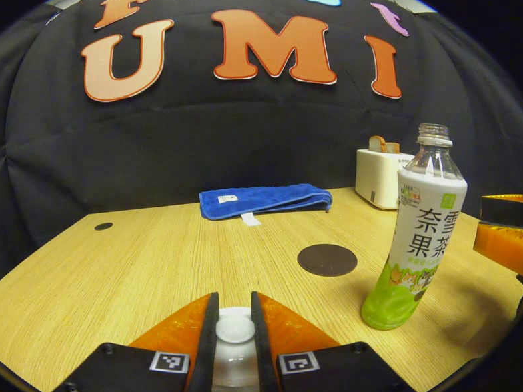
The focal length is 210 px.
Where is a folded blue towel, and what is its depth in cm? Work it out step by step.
Position in the image: (262, 202)
Endpoints: (200, 206), (330, 195)
Span in the image = sqrt((330 - 200)**2 + (206 - 195)**2) = 130 px
Real span ~ 36.6 cm
Depth = focal length * real span / span in the image = 210 * 36.6 / 130 = 59.1 cm
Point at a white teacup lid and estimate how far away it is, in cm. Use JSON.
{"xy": [235, 356], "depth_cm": 9.0}
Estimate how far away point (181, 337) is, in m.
0.090
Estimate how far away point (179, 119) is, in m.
0.552
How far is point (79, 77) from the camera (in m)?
0.418
